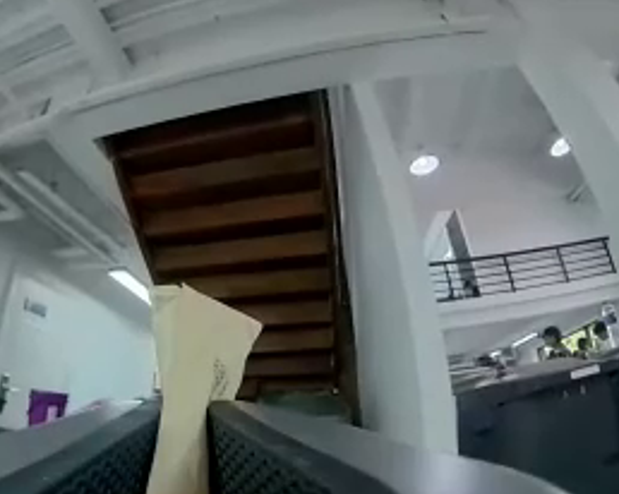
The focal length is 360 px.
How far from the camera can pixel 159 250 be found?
90.85 inches

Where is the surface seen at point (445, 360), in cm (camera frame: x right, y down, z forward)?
(41.8, 34.0, 111.9)

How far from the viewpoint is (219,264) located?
2.322 meters

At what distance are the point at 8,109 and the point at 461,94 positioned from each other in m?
5.208

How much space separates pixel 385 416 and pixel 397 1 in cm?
191.0

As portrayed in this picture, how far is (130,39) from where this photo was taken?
4.695 ft

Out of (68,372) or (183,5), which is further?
(68,372)

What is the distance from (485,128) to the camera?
544.5 cm

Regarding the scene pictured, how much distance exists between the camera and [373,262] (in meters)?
1.792

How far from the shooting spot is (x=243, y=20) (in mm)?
1500

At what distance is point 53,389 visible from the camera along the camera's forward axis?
8.806ft

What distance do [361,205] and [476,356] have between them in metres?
7.284

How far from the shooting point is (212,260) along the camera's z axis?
7.510 feet

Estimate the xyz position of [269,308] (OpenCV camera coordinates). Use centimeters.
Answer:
(-27.1, 43.8, 259.2)

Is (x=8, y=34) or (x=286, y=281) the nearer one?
(x=8, y=34)

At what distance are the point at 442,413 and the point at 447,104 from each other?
15.929 feet

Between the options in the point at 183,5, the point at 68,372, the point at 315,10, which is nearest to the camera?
the point at 183,5
